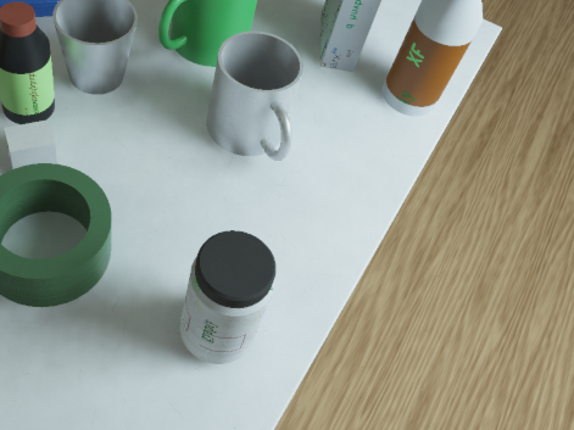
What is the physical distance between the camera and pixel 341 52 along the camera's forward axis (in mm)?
754

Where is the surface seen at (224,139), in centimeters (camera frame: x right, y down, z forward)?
(-6.0, -7.3, 66.9)

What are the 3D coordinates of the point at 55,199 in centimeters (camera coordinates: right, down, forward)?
(-19.9, -1.4, 58.5)

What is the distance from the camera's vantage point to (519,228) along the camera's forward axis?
1520 millimetres

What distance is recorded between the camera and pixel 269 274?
0.48 metres

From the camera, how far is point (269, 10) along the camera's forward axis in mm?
808

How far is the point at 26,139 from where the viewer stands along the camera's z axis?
59.5cm

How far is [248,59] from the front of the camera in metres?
0.68

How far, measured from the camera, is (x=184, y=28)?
2.322 ft

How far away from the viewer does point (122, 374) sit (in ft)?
1.76

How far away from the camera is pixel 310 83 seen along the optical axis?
2.475ft
